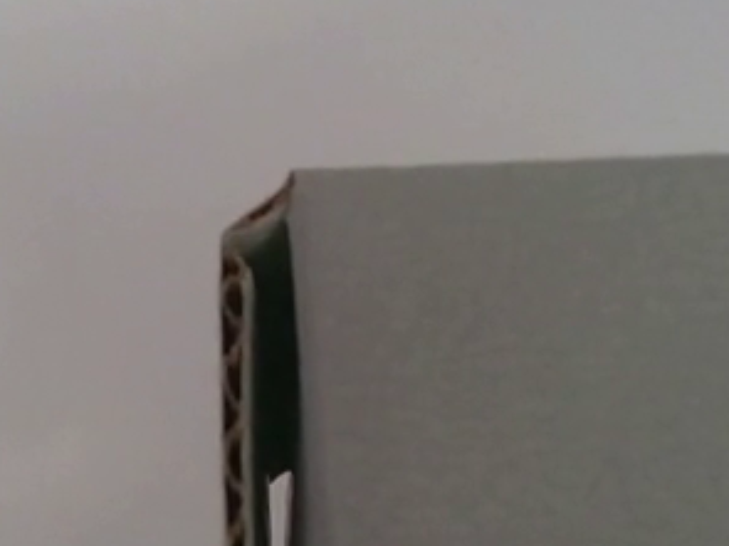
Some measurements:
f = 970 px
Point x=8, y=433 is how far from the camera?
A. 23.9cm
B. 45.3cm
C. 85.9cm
A.
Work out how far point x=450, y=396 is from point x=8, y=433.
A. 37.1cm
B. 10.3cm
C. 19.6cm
C.
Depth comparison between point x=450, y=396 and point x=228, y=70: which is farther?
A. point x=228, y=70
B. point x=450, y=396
A.
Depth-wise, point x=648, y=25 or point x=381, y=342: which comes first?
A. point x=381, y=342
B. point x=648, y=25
A.
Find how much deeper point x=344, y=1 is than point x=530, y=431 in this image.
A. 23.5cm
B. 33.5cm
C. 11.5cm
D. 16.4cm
A.
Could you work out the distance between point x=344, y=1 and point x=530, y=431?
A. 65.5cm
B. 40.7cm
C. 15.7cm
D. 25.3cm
D.
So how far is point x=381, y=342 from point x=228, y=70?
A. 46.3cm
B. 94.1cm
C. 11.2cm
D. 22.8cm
D.
